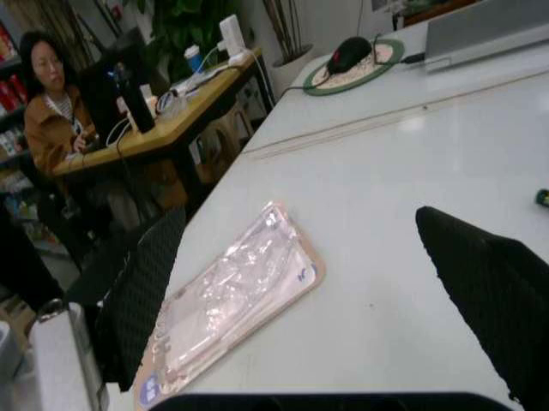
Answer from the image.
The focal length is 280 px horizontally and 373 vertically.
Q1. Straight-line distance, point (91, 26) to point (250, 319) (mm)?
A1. about 3494 mm

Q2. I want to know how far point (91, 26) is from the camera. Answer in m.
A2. about 2.817 m

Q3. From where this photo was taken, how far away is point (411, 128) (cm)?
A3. about 35.4 cm

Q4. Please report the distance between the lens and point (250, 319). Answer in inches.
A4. about 9.6 in

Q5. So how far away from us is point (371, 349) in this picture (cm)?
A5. about 19.1 cm

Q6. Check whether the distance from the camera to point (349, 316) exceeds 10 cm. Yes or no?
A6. yes

